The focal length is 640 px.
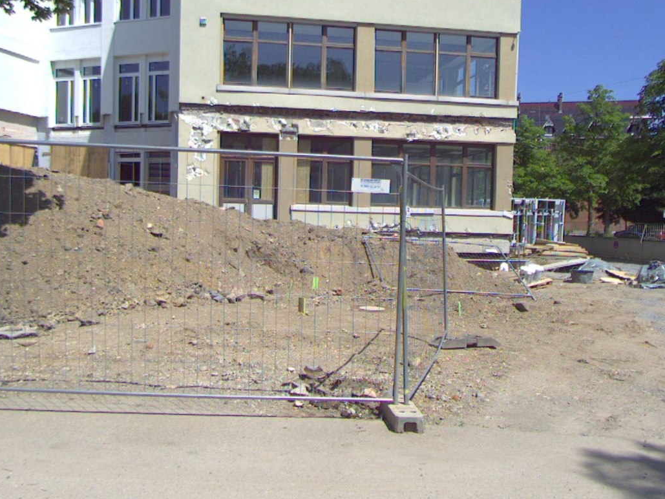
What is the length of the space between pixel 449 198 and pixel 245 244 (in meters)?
19.6

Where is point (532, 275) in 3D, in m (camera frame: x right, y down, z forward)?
(5.28, 0.65, 17.21)

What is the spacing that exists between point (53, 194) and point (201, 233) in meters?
3.14

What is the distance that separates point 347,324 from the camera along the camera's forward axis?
29.4 ft

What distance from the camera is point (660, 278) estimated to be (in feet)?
61.2

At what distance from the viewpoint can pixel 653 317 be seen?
38.3 ft

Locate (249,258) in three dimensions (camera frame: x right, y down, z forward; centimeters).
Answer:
(-183, 18, 1374)

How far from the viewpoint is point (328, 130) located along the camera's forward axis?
2432 centimetres

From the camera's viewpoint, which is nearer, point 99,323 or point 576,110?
point 99,323

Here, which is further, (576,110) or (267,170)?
(576,110)

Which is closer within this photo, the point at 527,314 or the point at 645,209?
the point at 527,314

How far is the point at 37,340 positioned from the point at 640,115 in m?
36.3

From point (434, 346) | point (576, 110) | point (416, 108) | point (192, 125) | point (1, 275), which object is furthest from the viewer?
point (576, 110)

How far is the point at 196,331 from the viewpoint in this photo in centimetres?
806

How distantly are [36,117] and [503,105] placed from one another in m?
22.7

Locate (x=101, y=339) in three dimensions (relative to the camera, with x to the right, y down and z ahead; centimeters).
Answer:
(-262, 98, 707)

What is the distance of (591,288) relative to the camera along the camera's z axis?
52.0ft

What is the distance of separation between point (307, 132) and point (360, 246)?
36.3 feet

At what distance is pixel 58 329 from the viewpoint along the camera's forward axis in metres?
7.63

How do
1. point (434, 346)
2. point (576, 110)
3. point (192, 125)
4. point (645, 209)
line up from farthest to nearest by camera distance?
1. point (645, 209)
2. point (576, 110)
3. point (192, 125)
4. point (434, 346)

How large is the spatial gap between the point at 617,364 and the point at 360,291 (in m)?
5.70

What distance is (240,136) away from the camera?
2957 centimetres

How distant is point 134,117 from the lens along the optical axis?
29.9 meters
